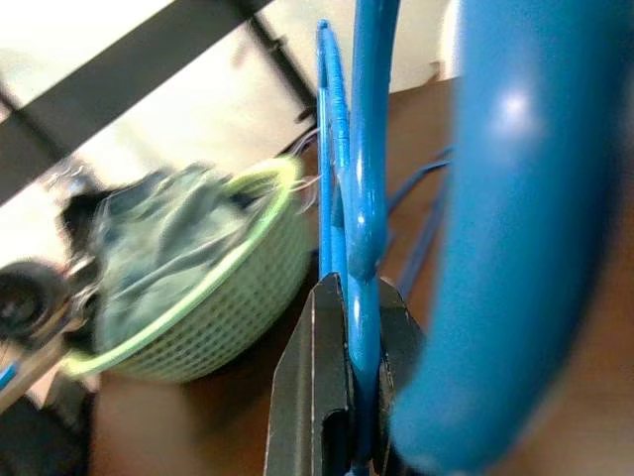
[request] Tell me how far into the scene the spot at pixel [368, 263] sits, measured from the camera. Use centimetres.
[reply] I'd say 7.0 cm.
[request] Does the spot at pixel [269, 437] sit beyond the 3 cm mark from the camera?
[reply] Yes
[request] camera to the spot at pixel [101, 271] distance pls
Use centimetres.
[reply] Somewhere near 37.6 cm.
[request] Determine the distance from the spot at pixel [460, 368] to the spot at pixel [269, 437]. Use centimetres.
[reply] Somewhere around 3.3 cm.
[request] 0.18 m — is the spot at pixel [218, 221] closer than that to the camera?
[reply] No
